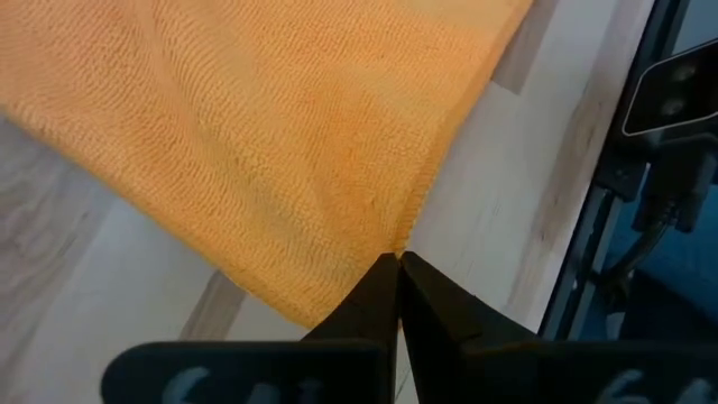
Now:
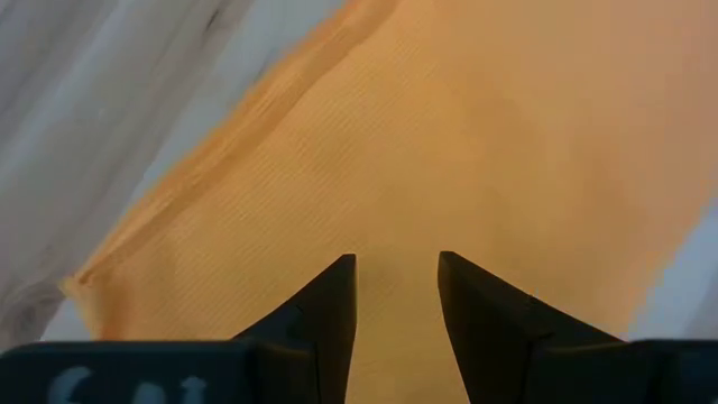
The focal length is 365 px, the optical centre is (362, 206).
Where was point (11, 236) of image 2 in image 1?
out of view
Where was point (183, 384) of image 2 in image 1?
on the gripper
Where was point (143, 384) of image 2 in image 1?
on the gripper
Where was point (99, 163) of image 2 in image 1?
out of view
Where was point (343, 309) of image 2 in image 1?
on the gripper
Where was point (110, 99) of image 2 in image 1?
out of view
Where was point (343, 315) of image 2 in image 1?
on the gripper
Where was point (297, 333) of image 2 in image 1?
on the gripper
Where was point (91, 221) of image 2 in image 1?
out of view
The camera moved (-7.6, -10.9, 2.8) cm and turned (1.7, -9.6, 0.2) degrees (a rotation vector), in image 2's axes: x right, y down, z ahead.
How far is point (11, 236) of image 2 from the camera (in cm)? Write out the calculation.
Match in image 1: out of view, so can't triangulate
Depth ~ 12.4 cm
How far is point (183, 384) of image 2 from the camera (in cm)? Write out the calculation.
Match in image 1: it moves with the camera, so can't triangulate
Depth ~ 3.6 cm
